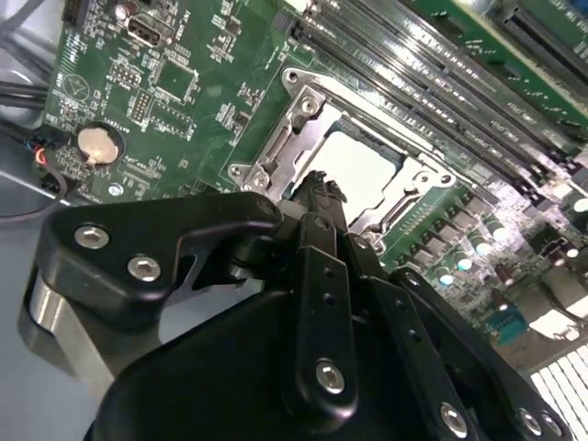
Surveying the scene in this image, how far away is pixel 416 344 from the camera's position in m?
0.081

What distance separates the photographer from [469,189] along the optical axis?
7.57 inches

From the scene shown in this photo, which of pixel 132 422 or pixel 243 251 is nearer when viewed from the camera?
pixel 132 422

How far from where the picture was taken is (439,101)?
0.542 ft

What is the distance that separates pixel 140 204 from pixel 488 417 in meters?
0.094

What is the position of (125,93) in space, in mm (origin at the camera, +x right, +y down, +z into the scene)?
(-79, -60, 172)

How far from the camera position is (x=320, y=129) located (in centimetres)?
17.0

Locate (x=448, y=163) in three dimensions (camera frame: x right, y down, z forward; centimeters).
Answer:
(7.9, -2.8, 18.4)

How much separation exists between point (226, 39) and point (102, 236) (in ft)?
0.386

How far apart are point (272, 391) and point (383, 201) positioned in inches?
5.64

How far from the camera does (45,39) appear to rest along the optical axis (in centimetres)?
17.3

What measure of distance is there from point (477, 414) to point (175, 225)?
84mm

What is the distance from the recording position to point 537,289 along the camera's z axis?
213mm

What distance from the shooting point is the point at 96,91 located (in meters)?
0.172

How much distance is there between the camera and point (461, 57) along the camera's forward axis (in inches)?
6.04

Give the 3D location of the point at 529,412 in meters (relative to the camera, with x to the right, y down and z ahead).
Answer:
(0.052, 0.043, 0.079)

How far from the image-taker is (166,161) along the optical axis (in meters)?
0.190

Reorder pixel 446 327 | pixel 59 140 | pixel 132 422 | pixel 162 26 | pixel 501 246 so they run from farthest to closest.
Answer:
pixel 501 246 → pixel 59 140 → pixel 162 26 → pixel 446 327 → pixel 132 422

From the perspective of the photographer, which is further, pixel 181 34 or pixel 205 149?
pixel 205 149

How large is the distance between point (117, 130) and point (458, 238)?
7.62 inches

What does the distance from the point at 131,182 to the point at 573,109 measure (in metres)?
0.206

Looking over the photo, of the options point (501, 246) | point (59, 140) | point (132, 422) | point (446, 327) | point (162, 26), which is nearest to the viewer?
point (132, 422)

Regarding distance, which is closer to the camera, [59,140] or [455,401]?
[455,401]
